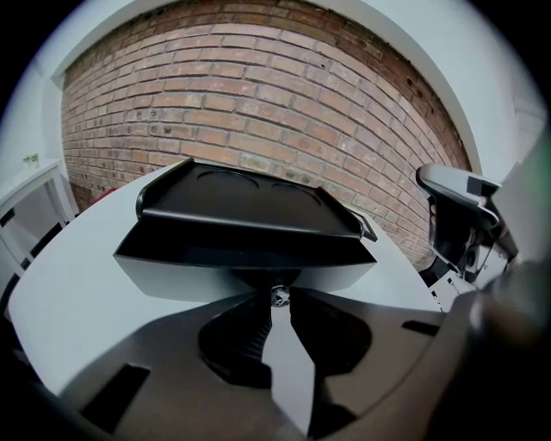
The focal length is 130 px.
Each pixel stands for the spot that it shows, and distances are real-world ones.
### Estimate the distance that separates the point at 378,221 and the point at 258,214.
distance from the point at 378,221 to the point at 258,214 is roughly 27.3 inches

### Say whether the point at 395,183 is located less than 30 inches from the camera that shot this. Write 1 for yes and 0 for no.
1

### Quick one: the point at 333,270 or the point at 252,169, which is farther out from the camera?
Between the point at 333,270 and the point at 252,169, the one that lies farther from the camera is the point at 252,169.

